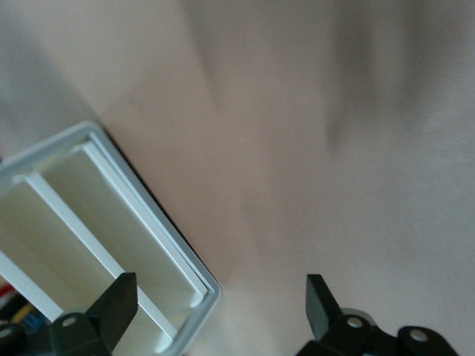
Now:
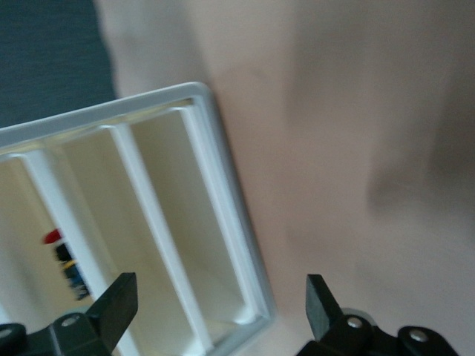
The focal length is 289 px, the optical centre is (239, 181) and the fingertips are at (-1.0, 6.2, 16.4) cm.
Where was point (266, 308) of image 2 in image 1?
[209, 284]
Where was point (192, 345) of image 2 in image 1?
[161, 338]
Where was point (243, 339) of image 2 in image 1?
[200, 317]
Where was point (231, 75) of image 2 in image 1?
[113, 109]
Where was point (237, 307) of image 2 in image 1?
[188, 296]
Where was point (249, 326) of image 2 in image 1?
[201, 305]
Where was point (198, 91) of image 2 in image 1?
[91, 128]
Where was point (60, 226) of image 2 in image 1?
[5, 279]
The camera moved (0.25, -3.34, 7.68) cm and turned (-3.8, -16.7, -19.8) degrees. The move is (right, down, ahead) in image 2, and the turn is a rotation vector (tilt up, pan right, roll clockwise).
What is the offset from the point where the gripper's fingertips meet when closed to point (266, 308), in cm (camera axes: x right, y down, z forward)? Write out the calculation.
Match in image 1: (209, 284)
Lens distortion: small
Corrected for the turn = (209, 284) rotated by (3.8, 16.7, 19.8) degrees = (263, 261)
Shift in y = 261 − 308 = -47 px
Pixels from centre = 261 − 181 = 80 px
Depth = (focal length × move down − pixels from centre × move ahead) / shift = (289 × (-3.34) − 80 × 7.68) / (-47) = (-965.26 − 614.4) / (-47) = -1579.66 / (-47) = 33.6 cm
Right of the camera = (x − centre x) × depth / focal length = (266 − 239) × 33.6 / 289 = 3.1 cm
Down from the camera = (y − centre y) × depth / focal length = (308 − 181) × 33.6 / 289 = 14.8 cm
From the fingertips = (right, down, depth) − fingertips = (3.1, 14.8, 33.6) − (-1.0, 6.2, 16.4) = (4.1, 8.6, 17.2) cm
Would the fingertips close on that exact spot? no
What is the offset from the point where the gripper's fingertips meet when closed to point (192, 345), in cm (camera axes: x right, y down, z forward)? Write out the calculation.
Match in image 1: (161, 338)
Lens distortion: small
Corrected for the turn = (161, 338) rotated by (3.8, 16.7, 19.8) degrees = (206, 288)
Shift in y = 288 − 345 = -57 px
Pixels from centre = 288 − 181 = 107 px
Depth = (focal length × move down − pixels from centre × move ahead) / shift = (289 × (-3.34) − 107 × 7.68) / (-57) = (-965.26 − 821.76) / (-57) = -1787.02 / (-57) = 31.4 cm
Right of the camera ≈ -5.2 cm
Down from the camera ≈ 18.1 cm
From the fingertips = (right, down, depth) − fingertips = (-5.2, 18.1, 31.4) − (-1.0, 6.2, 16.4) = (-4.2, 11.9, 15.0) cm
Would the fingertips close on that exact spot? no
